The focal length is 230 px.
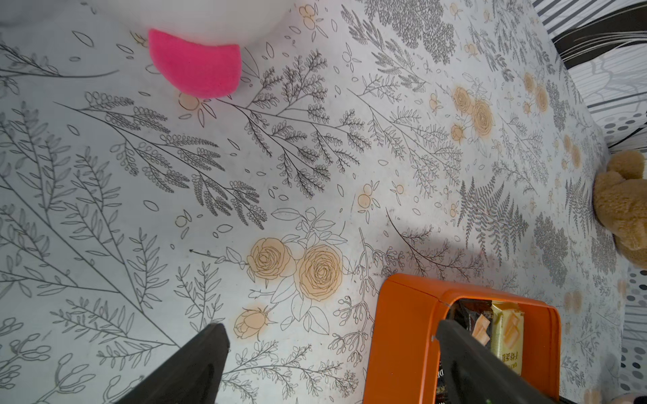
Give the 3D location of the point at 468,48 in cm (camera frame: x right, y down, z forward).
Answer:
(17.1, -17.3, 27.1)

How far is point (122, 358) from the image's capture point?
11.9cm

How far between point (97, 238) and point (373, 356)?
0.199 m

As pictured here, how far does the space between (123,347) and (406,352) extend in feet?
0.568

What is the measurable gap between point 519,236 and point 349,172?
277mm

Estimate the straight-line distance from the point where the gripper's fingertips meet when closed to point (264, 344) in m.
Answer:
0.080

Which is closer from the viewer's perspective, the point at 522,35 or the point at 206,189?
the point at 206,189

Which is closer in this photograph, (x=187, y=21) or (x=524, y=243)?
(x=187, y=21)

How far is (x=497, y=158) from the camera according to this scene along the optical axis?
0.948 feet

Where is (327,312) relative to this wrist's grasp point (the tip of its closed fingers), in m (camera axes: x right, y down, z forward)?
(0.001, 0.028, 0.078)

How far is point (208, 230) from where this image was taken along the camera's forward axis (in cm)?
13.9

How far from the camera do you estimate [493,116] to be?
288mm

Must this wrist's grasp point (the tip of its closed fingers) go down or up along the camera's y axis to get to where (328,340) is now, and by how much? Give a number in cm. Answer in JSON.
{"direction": "down", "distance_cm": 4.8}

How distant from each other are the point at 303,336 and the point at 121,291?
112 mm

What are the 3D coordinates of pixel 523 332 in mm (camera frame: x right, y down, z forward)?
(210, 129, 239)

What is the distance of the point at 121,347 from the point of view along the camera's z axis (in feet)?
0.389

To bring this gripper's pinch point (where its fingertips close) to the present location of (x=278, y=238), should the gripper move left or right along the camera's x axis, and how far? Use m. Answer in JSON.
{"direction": "left", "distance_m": 0.033}

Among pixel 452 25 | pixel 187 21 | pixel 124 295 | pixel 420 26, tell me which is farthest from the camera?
pixel 452 25

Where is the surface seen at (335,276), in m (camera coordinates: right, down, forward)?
(0.008, 0.055, 0.178)

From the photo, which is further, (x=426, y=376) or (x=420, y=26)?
(x=420, y=26)

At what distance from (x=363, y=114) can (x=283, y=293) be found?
149 millimetres

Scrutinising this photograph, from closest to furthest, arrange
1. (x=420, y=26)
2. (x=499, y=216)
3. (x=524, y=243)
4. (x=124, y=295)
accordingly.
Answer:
(x=124, y=295) < (x=420, y=26) < (x=499, y=216) < (x=524, y=243)

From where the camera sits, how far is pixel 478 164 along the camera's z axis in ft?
0.885

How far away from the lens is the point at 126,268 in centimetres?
12.1

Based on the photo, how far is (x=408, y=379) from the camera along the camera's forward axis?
0.158m

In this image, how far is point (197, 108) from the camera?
13.9 centimetres

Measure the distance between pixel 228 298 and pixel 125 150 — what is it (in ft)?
0.321
